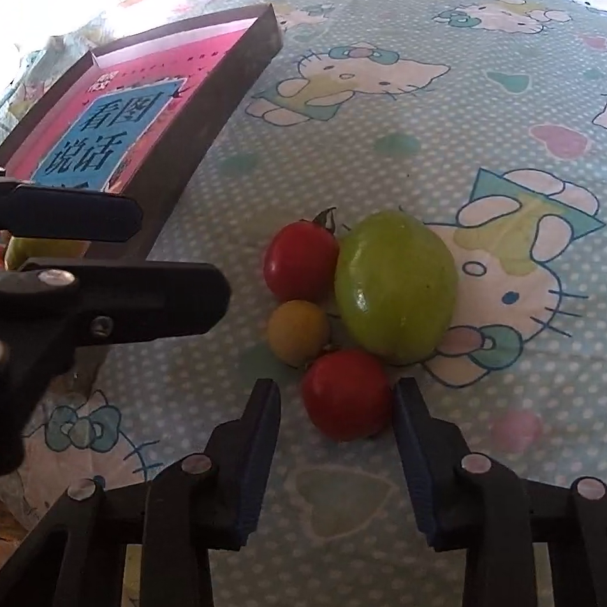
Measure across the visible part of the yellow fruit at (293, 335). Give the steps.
Actual size ≈ 2.3 cm
Endpoints: (275, 354), (320, 308)
Apparent size = √((320 − 275)² + (354 − 308)²) = 64 px
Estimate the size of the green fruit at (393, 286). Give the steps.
Actual size ≈ 4.0 cm
Endpoints: (335, 276), (455, 298)
Apparent size = √((455 − 335)² + (298 − 276)²) = 122 px
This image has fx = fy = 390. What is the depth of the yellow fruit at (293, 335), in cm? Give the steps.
Depth = focal length × actual size / apparent size = 390 × 2.3 / 64 = 14.0 cm
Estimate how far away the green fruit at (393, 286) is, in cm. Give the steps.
Depth = focal length × actual size / apparent size = 390 × 4.0 / 122 = 12.8 cm
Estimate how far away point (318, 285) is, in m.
0.142
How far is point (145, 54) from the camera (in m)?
0.297
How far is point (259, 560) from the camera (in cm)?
10.2
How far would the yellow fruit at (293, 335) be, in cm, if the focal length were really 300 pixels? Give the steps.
Depth = focal length × actual size / apparent size = 300 × 2.3 / 64 = 10.8 cm
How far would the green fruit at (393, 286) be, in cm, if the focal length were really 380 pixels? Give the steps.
Depth = focal length × actual size / apparent size = 380 × 4.0 / 122 = 12.5 cm
